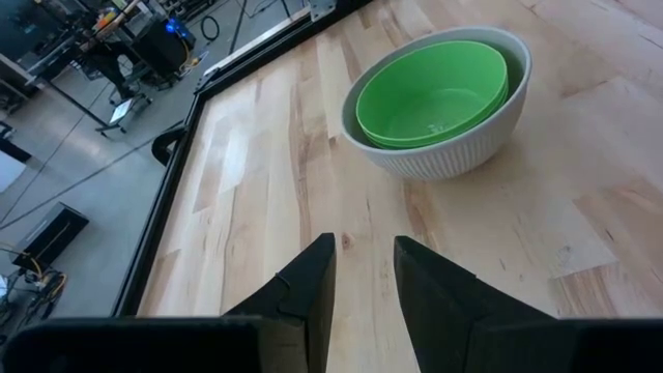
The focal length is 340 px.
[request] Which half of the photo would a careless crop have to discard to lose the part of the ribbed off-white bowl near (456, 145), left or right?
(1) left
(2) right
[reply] 2
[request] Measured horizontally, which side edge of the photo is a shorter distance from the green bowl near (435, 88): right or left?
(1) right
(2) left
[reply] 1
